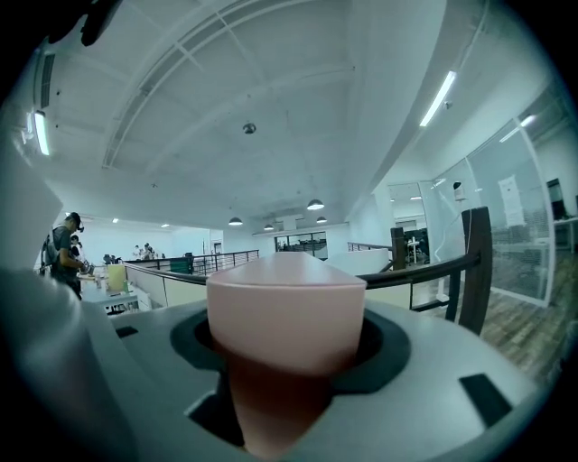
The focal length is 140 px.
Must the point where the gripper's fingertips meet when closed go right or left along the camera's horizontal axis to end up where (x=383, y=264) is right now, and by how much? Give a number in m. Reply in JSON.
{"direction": "right", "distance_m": 1.442}

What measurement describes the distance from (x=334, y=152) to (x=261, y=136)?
1.997m

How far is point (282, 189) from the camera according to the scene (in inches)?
209.83

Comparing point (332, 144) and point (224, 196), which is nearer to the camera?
point (332, 144)

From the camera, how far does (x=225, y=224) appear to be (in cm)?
591.5

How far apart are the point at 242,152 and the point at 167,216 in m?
3.198

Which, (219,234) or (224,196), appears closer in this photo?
(224,196)

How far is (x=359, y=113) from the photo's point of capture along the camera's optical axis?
68.81 inches

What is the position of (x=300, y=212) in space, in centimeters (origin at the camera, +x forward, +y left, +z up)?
(719.5, -55.4, 84.3)

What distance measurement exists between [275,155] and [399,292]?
3.740m

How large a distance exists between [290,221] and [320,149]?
166.06 inches

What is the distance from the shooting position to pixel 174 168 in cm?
303.1

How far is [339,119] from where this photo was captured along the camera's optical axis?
2279mm

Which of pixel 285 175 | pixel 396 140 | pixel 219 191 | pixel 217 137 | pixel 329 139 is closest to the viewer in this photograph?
pixel 396 140

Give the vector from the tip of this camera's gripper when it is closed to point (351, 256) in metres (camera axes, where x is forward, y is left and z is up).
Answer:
(1.872, -0.966, -0.389)

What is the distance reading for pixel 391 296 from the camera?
18.95 inches

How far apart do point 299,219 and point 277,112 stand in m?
5.376

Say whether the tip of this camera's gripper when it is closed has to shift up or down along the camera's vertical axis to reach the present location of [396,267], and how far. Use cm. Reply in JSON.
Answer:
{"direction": "down", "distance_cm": 53.2}

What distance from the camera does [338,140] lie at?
2.894 metres

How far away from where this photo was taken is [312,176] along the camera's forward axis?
14.861 feet

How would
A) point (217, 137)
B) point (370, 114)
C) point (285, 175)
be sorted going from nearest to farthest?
point (370, 114) < point (217, 137) < point (285, 175)

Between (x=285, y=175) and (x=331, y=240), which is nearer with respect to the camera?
(x=285, y=175)

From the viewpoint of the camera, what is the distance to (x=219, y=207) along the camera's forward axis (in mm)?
5476

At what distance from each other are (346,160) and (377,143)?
2.452 m

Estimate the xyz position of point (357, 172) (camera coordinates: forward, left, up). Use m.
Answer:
(2.819, -1.548, 1.279)

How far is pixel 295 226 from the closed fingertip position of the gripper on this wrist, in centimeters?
690.1

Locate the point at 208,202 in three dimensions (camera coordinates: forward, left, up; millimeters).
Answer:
(4914, 3266, 1029)
